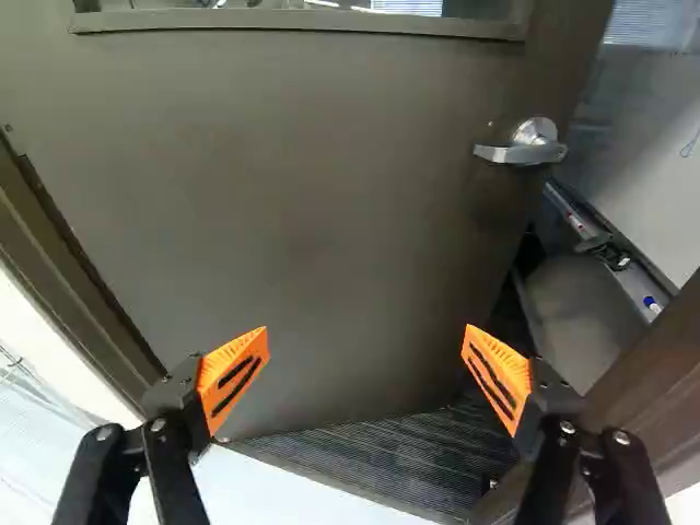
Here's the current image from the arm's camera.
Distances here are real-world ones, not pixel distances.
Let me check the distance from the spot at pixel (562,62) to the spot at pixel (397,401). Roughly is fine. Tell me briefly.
The distance is about 39 in.
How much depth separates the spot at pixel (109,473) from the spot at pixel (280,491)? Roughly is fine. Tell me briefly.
29 in farther.
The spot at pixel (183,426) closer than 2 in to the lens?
no
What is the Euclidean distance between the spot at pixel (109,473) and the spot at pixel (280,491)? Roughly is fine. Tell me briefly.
It comes to 38 in.
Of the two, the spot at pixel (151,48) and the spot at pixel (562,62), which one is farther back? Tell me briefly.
The spot at pixel (562,62) is more distant.
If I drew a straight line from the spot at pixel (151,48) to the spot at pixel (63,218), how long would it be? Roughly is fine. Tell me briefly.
Just about 12 in.
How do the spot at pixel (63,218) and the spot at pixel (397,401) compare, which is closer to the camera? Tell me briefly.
The nearer one is the spot at pixel (63,218).
